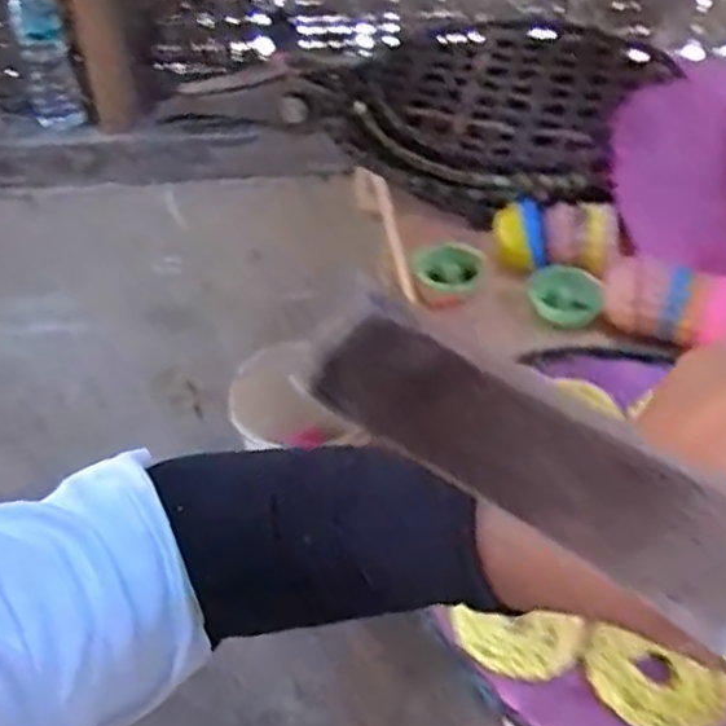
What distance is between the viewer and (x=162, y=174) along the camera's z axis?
1.222m

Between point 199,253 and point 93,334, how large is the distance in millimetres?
250

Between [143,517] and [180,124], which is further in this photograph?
[180,124]

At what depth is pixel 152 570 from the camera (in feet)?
1.068

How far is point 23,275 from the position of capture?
1331mm

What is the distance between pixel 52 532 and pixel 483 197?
631 mm

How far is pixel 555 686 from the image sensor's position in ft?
1.643

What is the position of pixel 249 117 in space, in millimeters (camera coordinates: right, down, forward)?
(-168, -361, 1221)

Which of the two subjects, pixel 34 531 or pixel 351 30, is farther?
pixel 351 30

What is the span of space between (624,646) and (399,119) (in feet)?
1.992

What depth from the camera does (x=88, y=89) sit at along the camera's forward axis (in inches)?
49.70

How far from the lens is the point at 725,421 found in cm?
20.8

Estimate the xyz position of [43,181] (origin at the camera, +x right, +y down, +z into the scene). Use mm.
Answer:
(-480, -272, 1222)

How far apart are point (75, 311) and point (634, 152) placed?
3.013 feet

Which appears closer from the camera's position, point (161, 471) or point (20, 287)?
point (161, 471)

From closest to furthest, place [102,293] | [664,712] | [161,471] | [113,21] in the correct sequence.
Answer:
[161,471] < [664,712] < [113,21] < [102,293]

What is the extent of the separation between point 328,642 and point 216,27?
1024 millimetres

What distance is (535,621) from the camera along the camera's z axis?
0.523 m

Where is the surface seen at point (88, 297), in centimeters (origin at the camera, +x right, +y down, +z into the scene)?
(-45.3, -10.9, 134.3)

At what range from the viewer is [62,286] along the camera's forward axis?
133.7 centimetres

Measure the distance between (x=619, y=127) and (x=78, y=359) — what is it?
3.119ft

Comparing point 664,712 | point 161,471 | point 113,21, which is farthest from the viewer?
point 113,21

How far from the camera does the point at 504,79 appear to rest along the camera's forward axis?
0.981m
